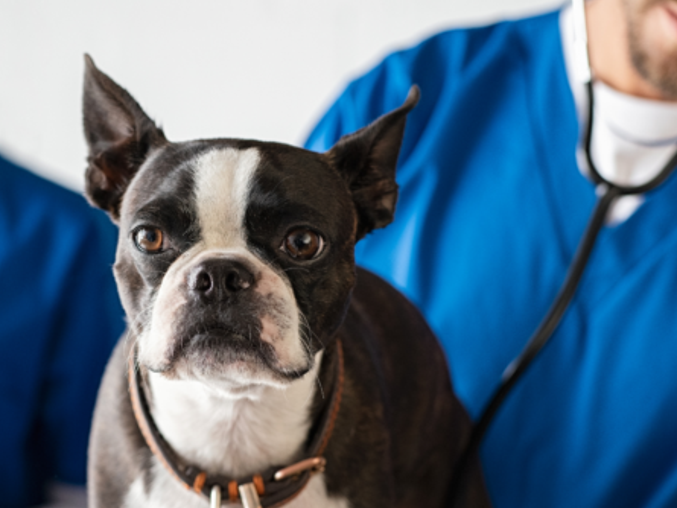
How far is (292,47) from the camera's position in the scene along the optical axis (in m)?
1.82

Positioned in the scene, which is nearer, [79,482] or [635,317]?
[635,317]

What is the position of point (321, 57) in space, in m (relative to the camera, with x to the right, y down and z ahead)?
(-0.03, -0.32, 1.81)

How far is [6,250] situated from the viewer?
143 cm

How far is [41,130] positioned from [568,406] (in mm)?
1217

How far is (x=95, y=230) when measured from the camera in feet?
4.71

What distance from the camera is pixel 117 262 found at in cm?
58

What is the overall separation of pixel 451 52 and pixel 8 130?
1.11m

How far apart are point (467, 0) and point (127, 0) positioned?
577mm

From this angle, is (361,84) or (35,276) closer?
(361,84)

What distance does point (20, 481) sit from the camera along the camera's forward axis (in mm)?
1434

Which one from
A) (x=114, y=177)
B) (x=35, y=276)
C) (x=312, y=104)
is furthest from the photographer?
(x=312, y=104)

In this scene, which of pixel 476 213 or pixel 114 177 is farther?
pixel 476 213

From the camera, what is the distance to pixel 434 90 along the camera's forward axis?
3.56ft

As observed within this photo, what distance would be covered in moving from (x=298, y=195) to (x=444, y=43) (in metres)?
0.63

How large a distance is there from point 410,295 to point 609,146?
0.23m

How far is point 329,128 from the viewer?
3.39 ft

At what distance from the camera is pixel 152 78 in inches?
72.3

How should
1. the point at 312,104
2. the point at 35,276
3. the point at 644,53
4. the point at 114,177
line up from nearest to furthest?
1. the point at 114,177
2. the point at 644,53
3. the point at 35,276
4. the point at 312,104

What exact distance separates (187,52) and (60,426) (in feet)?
2.30

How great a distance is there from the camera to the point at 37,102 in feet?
6.44

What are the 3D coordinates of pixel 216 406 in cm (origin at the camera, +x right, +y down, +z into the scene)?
(-6, 8, 58)

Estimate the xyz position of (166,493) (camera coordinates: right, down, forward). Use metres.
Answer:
(-0.09, 0.13, 0.58)
